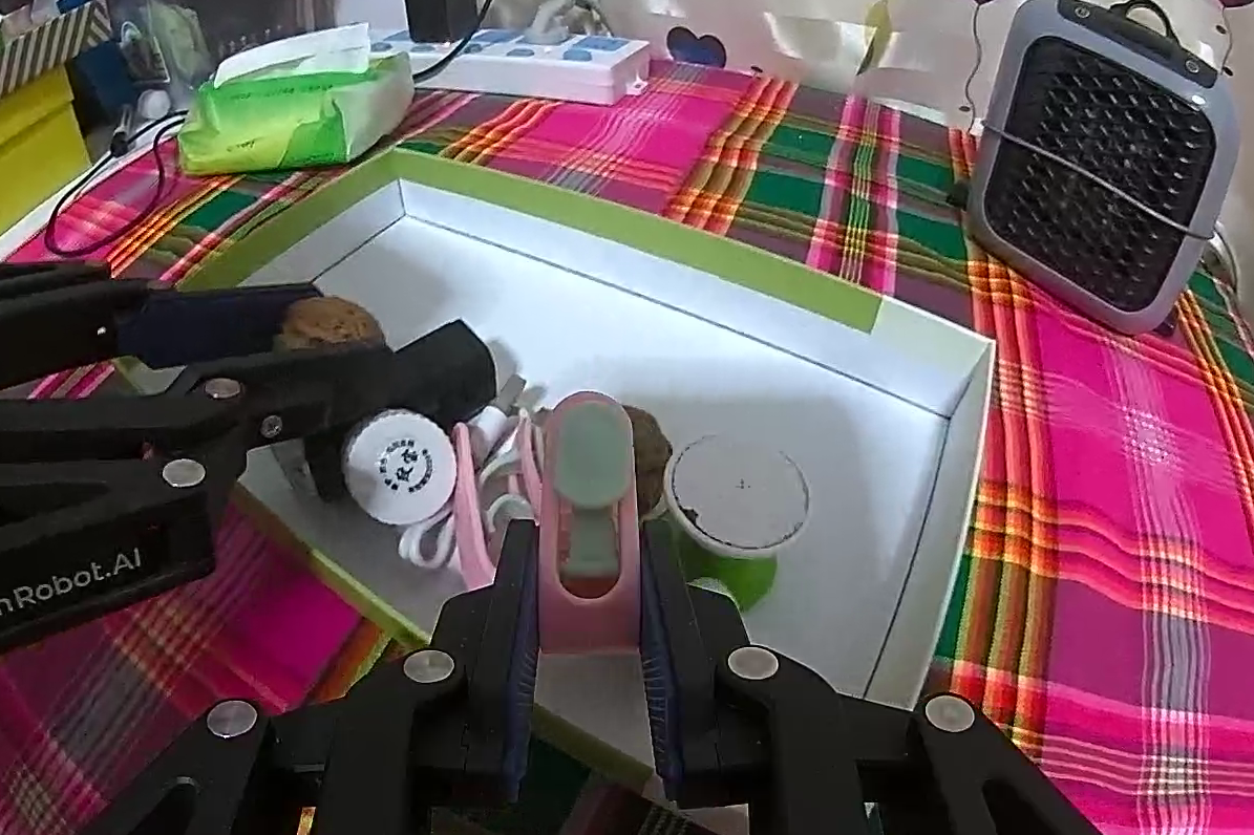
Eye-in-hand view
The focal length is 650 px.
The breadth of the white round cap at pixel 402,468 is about 3 cm.
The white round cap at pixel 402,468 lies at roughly 15 cm from the camera.
